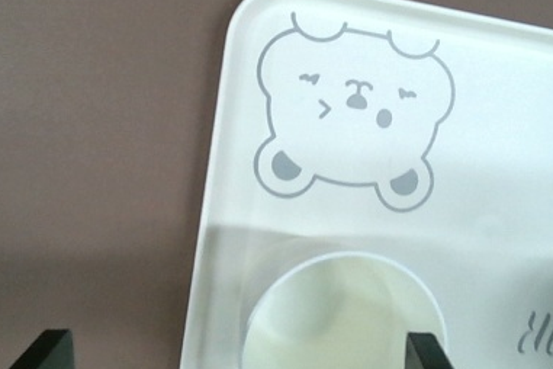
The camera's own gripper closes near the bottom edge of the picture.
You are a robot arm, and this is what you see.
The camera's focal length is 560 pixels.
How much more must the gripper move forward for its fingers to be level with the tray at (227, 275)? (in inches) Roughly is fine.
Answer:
4 in
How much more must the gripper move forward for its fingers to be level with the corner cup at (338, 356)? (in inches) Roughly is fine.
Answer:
4 in
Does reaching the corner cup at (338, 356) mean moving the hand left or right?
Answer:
right
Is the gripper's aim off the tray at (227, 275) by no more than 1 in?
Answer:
yes
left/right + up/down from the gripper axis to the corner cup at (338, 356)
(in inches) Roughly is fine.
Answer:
2 in to the right and 2 in down
